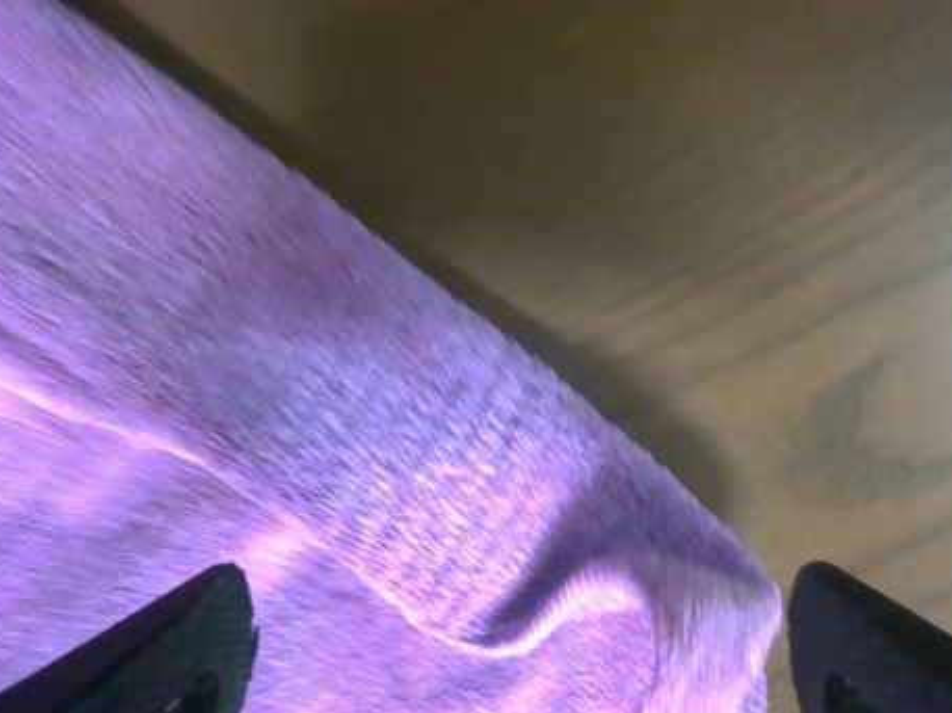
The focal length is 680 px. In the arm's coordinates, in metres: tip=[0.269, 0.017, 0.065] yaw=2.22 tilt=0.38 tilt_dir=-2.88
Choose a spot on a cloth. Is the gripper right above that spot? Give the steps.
Cloth: pixel (177, 387)
Going straight down, the gripper lands at: (478, 520)
Gap right in the picture ≈ -0.059 m
Gap up in the picture ≈ 0.028 m
Picture right, in the arm's axes = (cos(yaw), sin(yaw)) = (cos(2.22), sin(2.22)) = (-0.605, 0.797)
Picture up, in the arm's axes = (-sin(yaw), cos(yaw)) = (-0.797, -0.605)
Move = gap right · picture right + gap up · picture up = -0.059 · (-0.605, 0.797) + 0.028 · (-0.797, -0.605) = (0.013, -0.064) m
Target = tip + move = (0.269, 0.017) + (0.013, -0.064) = (0.282, -0.047) m
Distance to move = √(0.013² + (-0.064)²) = 0.065 m
Lined up (within 0.02 m)? 0.065 ≥ 0.02, so no
